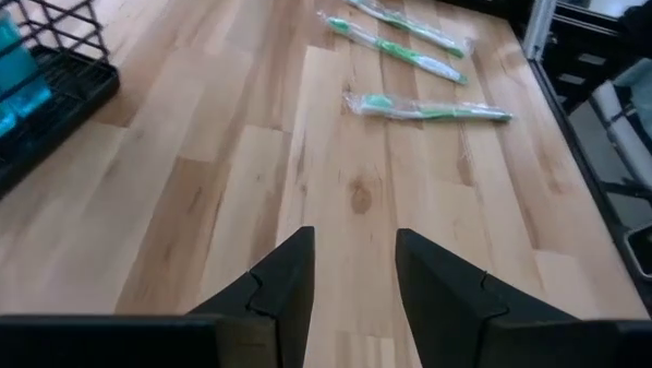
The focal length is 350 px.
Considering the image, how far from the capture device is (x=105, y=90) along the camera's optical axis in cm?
28.7

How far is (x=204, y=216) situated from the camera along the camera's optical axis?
25.4 centimetres

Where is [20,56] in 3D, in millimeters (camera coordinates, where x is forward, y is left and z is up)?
(224, 197, 82)

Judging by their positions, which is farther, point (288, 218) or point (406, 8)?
point (406, 8)

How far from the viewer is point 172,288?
21.9cm

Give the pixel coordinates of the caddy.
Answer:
(26, 92)

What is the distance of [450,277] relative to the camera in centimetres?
7.2

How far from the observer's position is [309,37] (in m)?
0.418

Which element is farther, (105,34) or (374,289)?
(105,34)

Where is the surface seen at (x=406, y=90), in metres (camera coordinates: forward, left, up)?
(0.400, -0.090, 0.106)

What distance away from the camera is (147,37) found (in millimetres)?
354

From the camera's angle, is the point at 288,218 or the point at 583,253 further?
the point at 583,253

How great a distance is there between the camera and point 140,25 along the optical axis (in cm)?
36.3

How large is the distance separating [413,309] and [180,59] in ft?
1.123

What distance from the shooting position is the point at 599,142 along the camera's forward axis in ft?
6.682

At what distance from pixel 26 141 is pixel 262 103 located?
0.595 ft

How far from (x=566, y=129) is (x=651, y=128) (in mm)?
2259

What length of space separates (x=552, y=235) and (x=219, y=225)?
0.292 m
